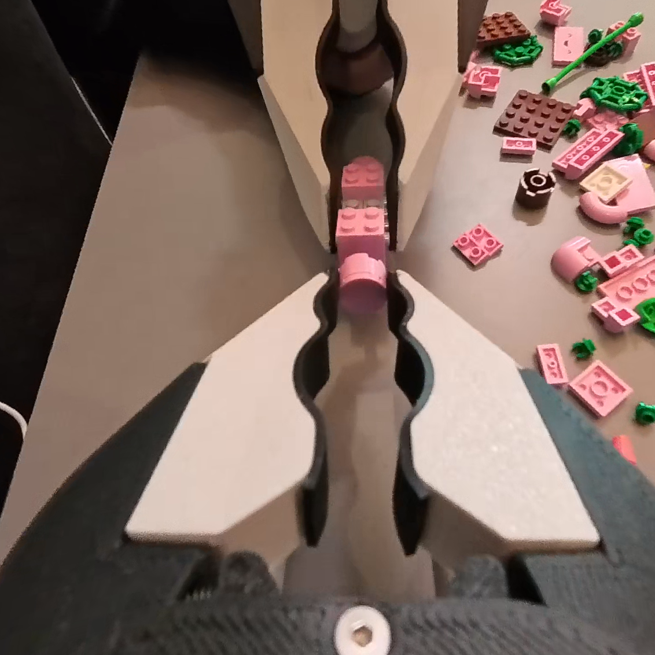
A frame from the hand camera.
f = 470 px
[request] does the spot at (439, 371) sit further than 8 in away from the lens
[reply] no
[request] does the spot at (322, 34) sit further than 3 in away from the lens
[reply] yes
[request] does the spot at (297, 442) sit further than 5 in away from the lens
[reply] no
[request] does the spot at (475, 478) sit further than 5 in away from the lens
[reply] no
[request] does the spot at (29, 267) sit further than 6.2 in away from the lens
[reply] yes
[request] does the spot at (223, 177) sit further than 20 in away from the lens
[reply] no
